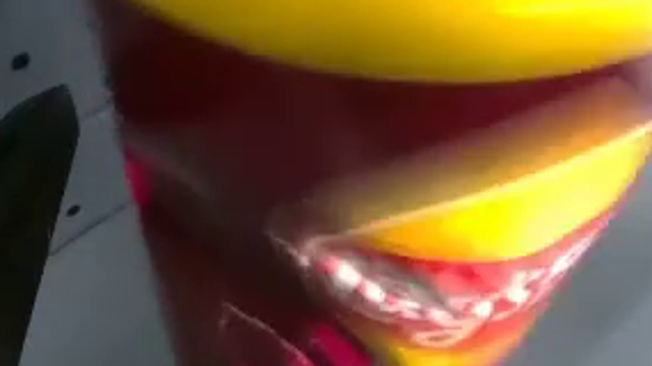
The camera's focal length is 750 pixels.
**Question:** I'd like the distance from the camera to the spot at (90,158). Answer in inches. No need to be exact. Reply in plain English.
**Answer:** That's 10 inches.

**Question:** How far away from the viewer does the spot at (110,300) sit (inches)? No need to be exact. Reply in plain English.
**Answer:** Roughly 10 inches.

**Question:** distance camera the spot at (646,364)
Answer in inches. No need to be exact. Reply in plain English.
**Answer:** It's about 10 inches away.

